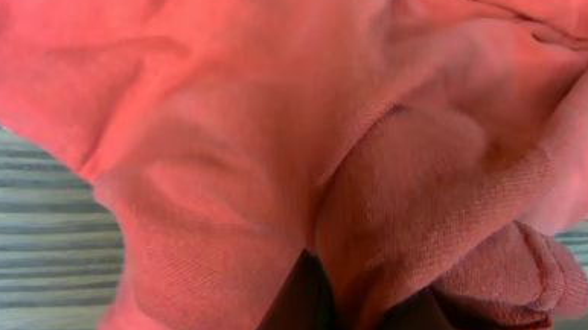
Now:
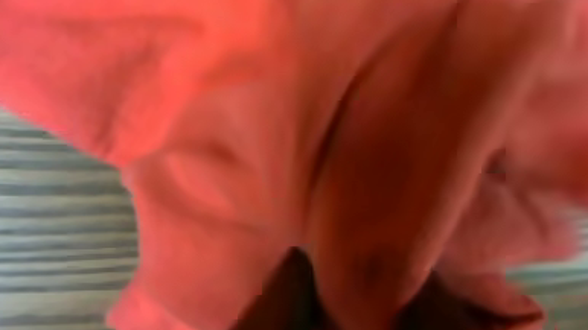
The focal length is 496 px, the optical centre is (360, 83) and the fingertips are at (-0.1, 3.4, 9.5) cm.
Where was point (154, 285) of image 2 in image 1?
[148, 296]
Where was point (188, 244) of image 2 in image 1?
[181, 252]
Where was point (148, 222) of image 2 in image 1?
[134, 234]
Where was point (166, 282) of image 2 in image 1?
[161, 292]
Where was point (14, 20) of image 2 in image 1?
[18, 48]
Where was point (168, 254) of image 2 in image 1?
[159, 264]
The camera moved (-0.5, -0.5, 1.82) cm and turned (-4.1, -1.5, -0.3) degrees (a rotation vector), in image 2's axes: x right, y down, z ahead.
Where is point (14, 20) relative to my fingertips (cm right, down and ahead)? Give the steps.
Same point in image 1: (18, 48)
Lens distortion: small
Without the rotation = (18, 48) rotated by (4.1, 1.5, 0.3) degrees = (35, 11)
Parallax in x = 35 - 14 = 21 px
Pixels from centre = 35 - 360 = -325 px
Depth = (focal length * move right - pixels from centre * move ahead) / parallax = (496 * (-0.5) - (-325) * 1.82) / 21 = (-248 - (-591.5)) / 21 = 343.5 / 21 = 16.4 cm
Right of the camera ~ -11.6 cm
Down from the camera ~ -2.1 cm
From the fingertips = (right, down, depth) - fingertips = (-11.6, -2.1, 16.4) - (-0.1, 3.4, 9.5) = (-11.5, -5.5, 6.9) cm
Would the fingertips close on that exact spot? no
